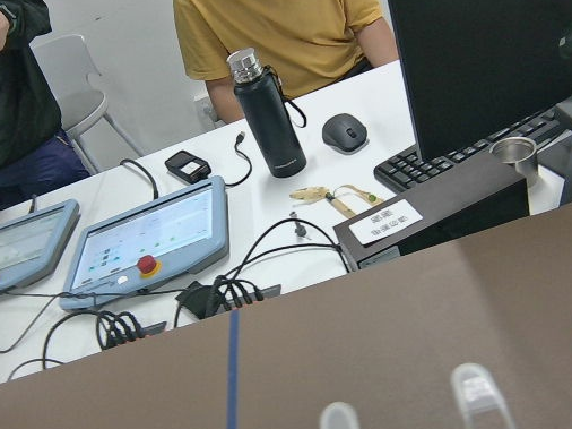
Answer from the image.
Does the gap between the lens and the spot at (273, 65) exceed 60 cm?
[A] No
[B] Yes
B

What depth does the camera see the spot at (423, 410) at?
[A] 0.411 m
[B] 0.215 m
A

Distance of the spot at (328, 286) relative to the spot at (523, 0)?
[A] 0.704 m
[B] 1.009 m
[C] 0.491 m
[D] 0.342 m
D

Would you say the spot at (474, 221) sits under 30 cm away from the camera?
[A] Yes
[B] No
B

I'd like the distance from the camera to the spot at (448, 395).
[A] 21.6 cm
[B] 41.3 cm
B

